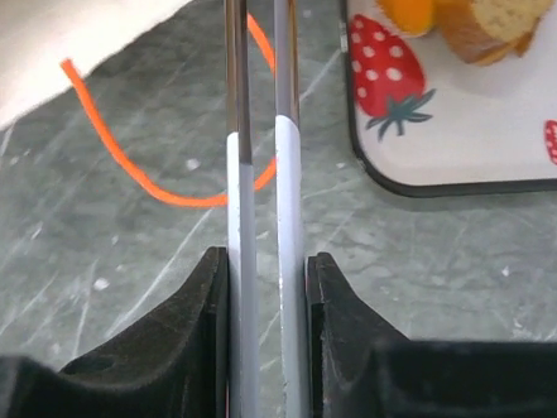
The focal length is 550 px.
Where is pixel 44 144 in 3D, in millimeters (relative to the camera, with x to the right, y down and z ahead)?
(-149, -41, 355)

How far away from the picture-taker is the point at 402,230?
1.199ft

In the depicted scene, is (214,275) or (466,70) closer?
(214,275)

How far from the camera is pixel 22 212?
35.0 centimetres

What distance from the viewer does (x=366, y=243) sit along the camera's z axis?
363 millimetres

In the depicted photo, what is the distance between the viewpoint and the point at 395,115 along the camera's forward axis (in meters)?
0.369

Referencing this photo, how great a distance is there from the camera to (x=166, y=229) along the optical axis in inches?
13.99

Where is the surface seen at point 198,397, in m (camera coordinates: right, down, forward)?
(-0.013, 0.031, 0.093)

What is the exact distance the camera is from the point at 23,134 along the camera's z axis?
0.355 metres

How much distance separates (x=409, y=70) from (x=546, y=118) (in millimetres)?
103

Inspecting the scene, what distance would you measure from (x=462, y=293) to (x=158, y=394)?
0.330 m

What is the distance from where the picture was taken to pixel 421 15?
1.081 feet

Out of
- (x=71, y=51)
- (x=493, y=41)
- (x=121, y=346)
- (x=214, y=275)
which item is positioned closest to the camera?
(x=121, y=346)

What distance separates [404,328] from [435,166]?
0.111 meters

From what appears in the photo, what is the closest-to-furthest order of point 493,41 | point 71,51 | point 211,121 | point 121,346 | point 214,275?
1. point 121,346
2. point 214,275
3. point 71,51
4. point 493,41
5. point 211,121

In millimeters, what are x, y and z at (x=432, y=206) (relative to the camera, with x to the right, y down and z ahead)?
(105, -2, 368)

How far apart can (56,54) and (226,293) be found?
198 millimetres

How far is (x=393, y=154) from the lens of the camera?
1.200ft

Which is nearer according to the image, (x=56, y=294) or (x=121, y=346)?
(x=121, y=346)

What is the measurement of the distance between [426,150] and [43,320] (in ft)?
0.883

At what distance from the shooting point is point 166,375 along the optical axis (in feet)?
0.233

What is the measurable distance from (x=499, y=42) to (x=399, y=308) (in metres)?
0.181

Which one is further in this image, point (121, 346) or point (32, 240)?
point (32, 240)
